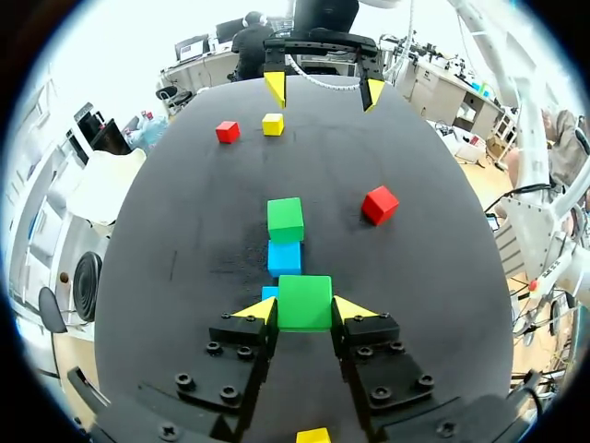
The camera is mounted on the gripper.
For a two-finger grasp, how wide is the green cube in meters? Looks like 0.029m.
